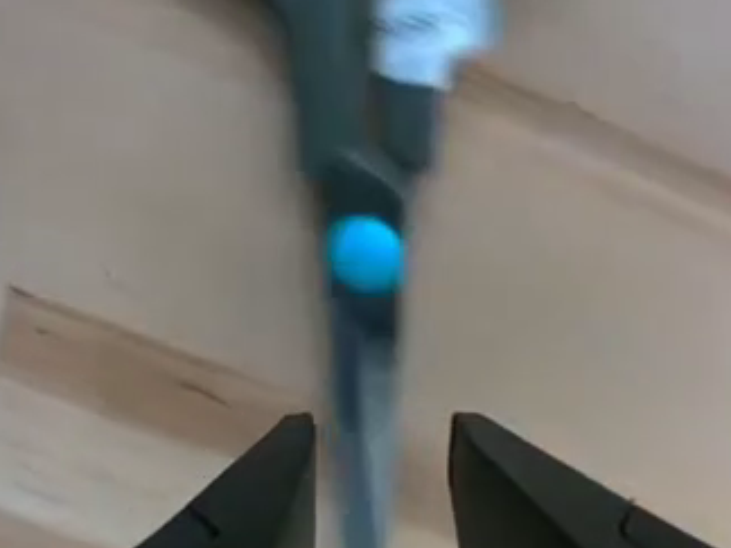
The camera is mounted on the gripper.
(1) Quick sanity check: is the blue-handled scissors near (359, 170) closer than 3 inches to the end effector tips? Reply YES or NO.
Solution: YES
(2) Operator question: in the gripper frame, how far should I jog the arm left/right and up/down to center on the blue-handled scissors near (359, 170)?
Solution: 0.2 inches to the left and 1.5 inches up
